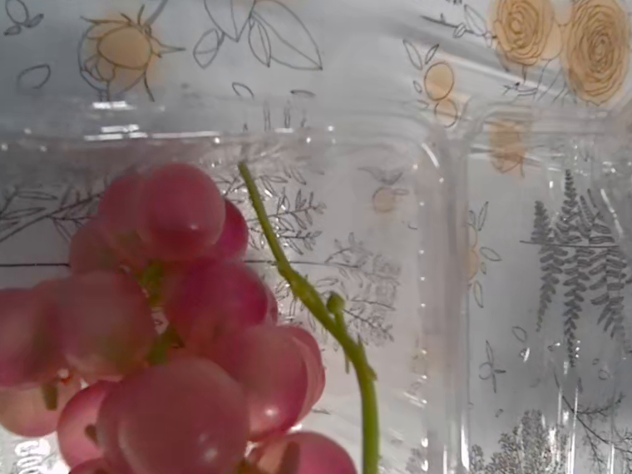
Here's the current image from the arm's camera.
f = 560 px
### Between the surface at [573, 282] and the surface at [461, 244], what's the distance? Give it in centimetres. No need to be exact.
I'd say 6 centimetres.

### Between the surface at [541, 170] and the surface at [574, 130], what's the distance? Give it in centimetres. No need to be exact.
I'd say 2 centimetres.

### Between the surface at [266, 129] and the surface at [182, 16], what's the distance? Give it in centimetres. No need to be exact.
I'd say 4 centimetres.

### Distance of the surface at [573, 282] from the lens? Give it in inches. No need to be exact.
That's 9 inches.

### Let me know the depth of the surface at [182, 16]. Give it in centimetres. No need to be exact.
Close to 15 centimetres.

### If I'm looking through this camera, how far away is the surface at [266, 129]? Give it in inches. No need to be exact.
Somewhere near 7 inches.

